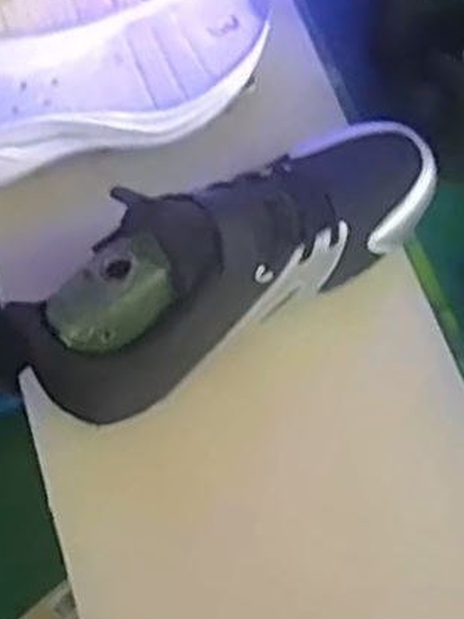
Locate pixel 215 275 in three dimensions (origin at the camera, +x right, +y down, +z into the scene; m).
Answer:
(-0.008, -0.016, 0.433)

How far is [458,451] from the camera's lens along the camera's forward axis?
18.21 inches

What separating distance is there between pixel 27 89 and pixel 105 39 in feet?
0.20

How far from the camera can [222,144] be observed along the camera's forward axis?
0.59m

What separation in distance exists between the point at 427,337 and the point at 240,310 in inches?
4.31

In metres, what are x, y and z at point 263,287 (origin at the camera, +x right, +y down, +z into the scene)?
(0.016, -0.011, 0.458)

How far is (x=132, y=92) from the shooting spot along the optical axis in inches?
22.44

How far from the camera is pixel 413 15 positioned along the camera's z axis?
593 millimetres

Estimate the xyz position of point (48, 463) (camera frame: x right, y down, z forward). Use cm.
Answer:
(-9.7, 8.2, 47.9)

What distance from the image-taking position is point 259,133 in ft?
1.97

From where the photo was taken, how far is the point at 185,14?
1.921ft

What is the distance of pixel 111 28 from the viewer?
0.59 meters

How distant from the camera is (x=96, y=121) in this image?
21.23 inches

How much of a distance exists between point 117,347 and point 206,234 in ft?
0.23

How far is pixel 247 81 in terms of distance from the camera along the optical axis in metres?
0.57
